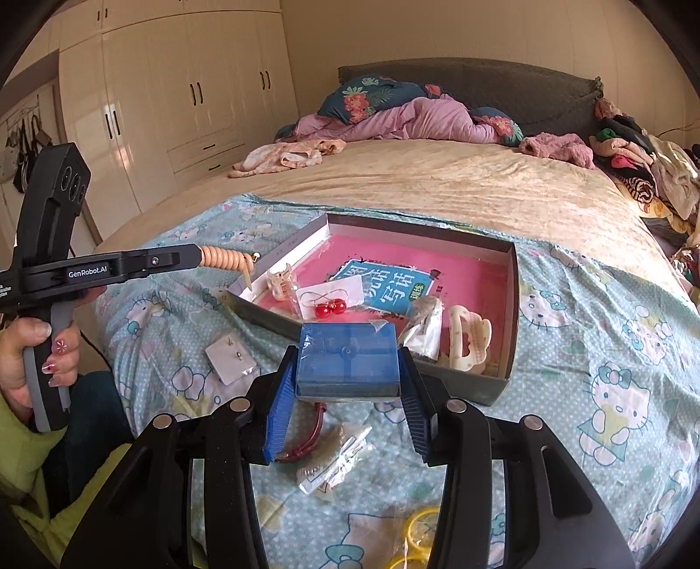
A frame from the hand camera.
### From where the camera sits, does the bagged comb at (332, 464) lie nearer than the spot at (343, 419)?
Yes

### From where the camera sits, does the spot at (395, 490) lie nearer than the small blue box at (348, 356)?
No

### From where the camera sits, does the earring card at (229, 359) lie nearer than the red-strap watch at (306, 442)?
No

### From where the camera sits, does the spot at (120, 350) lie nearer than the spot at (442, 193)?
Yes

### From where the camera sits, does the spot at (330, 266) lie nearer than the spot at (404, 432)?
No

### How far are the spot at (442, 193) and the red-strap watch at (306, 442) from each other in meters?
Approximately 0.573 m

### distance camera the spot at (140, 175)
In meters, please.
Approximately 1.499 m

